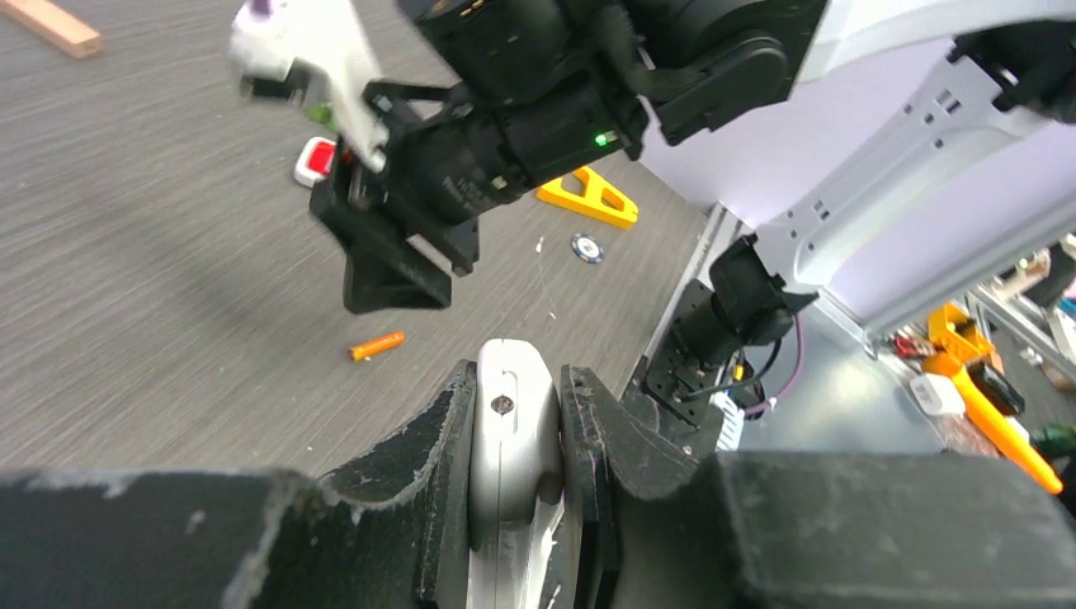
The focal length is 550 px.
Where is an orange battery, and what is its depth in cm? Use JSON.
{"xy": [390, 341], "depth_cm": 42.1}
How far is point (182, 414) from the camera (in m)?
0.334
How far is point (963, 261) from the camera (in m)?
0.705
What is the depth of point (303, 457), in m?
0.354
